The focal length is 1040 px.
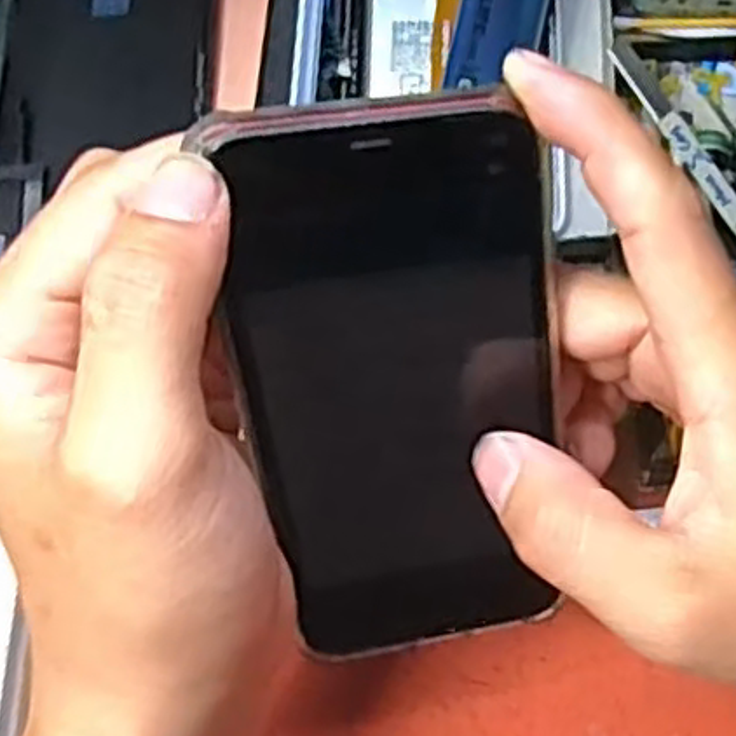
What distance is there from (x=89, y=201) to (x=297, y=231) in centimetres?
4.2

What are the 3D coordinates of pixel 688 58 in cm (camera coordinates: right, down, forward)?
(12.6, -12.2, 39.4)

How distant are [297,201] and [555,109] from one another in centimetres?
5.8

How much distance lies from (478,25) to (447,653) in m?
0.21

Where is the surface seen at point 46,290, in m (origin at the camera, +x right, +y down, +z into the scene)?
(-0.063, -0.016, 0.227)

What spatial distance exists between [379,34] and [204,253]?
20.7 centimetres

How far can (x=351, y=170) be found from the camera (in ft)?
0.74

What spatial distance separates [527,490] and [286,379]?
0.06m

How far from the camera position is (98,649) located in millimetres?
221

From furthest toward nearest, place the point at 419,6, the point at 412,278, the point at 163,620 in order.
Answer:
the point at 419,6
the point at 412,278
the point at 163,620

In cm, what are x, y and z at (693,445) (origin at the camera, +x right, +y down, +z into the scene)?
(7.4, 1.8, 22.8)

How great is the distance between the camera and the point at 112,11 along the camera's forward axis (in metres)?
0.38

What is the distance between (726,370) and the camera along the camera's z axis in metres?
0.22

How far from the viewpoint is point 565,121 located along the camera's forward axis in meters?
0.21

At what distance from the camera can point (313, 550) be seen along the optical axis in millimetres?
272

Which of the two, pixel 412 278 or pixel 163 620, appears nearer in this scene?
pixel 163 620

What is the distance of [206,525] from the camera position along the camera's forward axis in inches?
8.22

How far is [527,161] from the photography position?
0.23m

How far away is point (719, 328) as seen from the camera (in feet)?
0.71

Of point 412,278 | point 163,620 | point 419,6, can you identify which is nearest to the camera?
point 163,620
